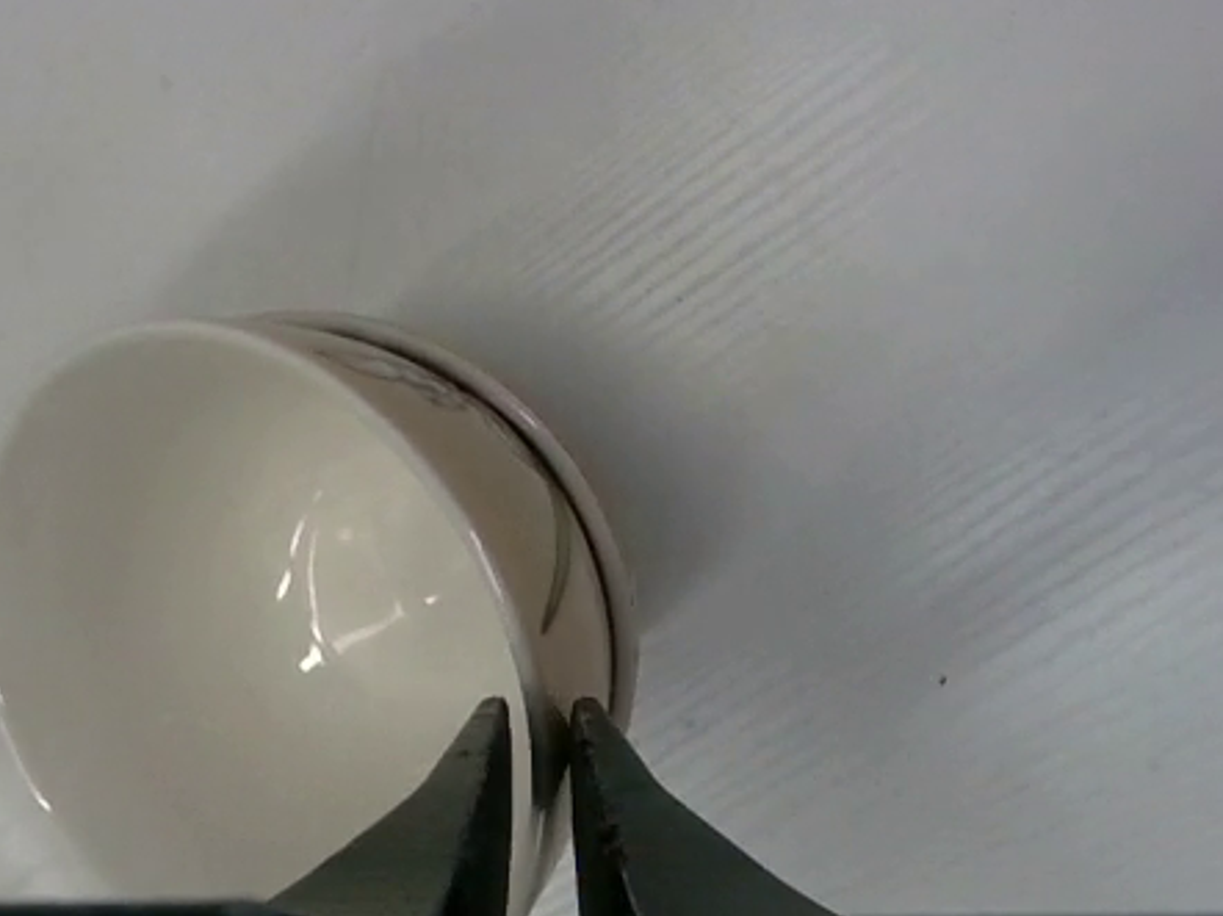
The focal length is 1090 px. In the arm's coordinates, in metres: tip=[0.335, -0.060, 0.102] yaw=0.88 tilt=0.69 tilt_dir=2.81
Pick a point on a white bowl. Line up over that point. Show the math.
White bowl: at (283, 538)
Spot straight below the gripper: (560, 677)
Offset right in the image ≈ -0.069 m
Offset up in the image ≈ 0.007 m
Image right, in the arm's axes = (cos(yaw), sin(yaw)) = (cos(0.88), sin(0.88)) = (0.637, 0.771)
Image up, in the arm's axes = (-sin(yaw), cos(yaw)) = (-0.771, 0.637)
Move = offset right × image right + offset up × image up = -0.069 × (0.637, 0.771) + 0.007 × (-0.771, 0.637) = (-0.049, -0.049) m
Goal = tip + move = (0.335, -0.060) + (-0.049, -0.049) = (0.286, -0.109) m
Length of the move = √((-0.049)² + (-0.049)²) = 0.069 m
Already lined up (within 0.02 m)? 0.069 ≥ 0.02, so no
